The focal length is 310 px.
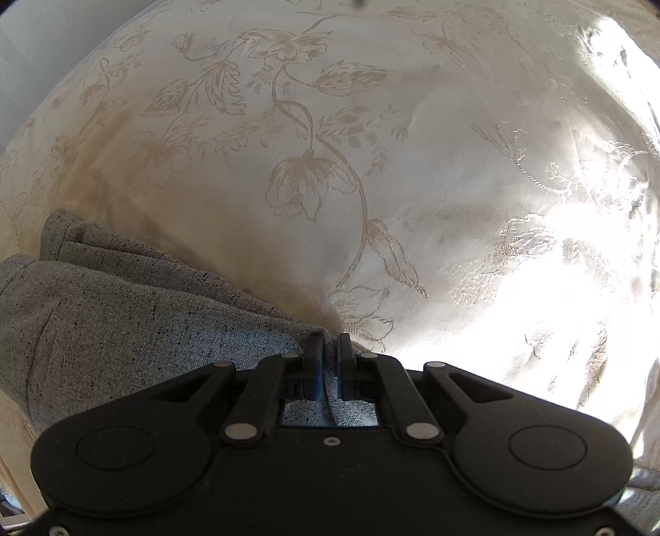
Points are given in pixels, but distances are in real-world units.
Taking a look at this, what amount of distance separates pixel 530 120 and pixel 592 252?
135 mm

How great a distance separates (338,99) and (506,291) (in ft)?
0.644

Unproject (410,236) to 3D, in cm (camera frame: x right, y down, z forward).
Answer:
(4.7, -2.1, 19.2)

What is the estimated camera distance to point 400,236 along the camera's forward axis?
19.3 cm

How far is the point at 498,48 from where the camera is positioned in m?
0.260

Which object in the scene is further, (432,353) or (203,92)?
(203,92)

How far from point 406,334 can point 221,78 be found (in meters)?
0.270

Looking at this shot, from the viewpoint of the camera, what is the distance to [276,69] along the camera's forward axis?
23.5cm

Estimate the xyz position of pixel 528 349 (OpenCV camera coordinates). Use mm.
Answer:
(126, 53, 169)

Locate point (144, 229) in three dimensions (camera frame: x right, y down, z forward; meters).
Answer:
(-0.138, -0.028, 0.188)

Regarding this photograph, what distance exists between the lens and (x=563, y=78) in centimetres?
24.9

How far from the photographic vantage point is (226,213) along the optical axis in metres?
0.194

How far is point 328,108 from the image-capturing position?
22.4 centimetres

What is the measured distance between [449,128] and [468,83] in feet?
0.249

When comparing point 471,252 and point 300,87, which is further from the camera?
point 300,87

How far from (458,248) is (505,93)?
7.46 inches

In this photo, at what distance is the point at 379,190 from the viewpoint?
20.3 centimetres

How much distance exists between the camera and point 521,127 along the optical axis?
219mm

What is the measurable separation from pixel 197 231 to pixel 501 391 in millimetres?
190

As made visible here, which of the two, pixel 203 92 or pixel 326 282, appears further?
pixel 203 92

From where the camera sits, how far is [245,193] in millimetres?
202
